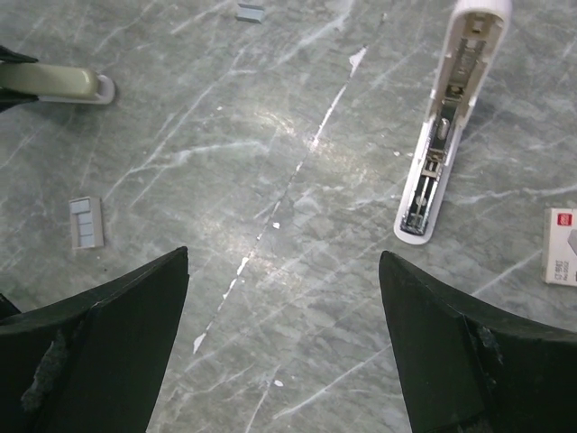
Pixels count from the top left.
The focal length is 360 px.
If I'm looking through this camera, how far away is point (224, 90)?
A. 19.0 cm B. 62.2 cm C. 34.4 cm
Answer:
C.
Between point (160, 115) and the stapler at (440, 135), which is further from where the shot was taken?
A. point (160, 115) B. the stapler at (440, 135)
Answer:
A.
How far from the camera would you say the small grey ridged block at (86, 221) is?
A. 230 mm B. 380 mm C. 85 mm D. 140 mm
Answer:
B.
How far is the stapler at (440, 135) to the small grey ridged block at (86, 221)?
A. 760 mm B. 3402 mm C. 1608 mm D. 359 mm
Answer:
D.
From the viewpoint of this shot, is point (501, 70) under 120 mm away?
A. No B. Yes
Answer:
A.
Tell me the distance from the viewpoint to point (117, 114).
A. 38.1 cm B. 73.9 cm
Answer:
A.
